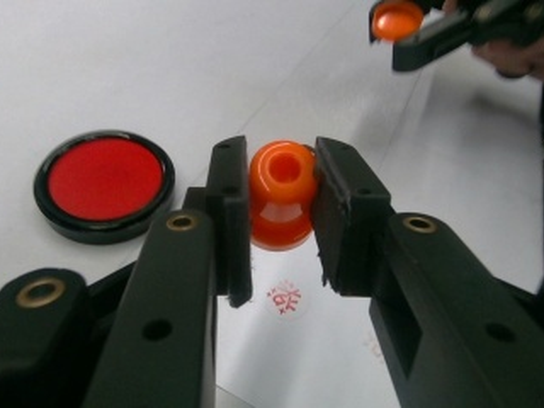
Estimate the distance between the camera and the point at (347, 325). (Unit: cm) Answer: About 17.6 centimetres.
How far into the scene is the point at (269, 33), counting from the camera? (Unit: cm) Answer: About 33.0 centimetres.
Please tell me the depth of the point at (531, 21) as seen from the camera. (Unit: cm) Answer: About 19.3 centimetres.
